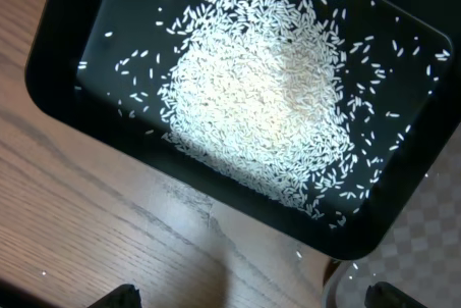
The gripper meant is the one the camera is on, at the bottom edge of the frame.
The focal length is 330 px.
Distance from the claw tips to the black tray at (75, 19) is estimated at 9.2 in.
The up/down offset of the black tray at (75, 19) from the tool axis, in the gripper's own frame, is 2.9 in up.
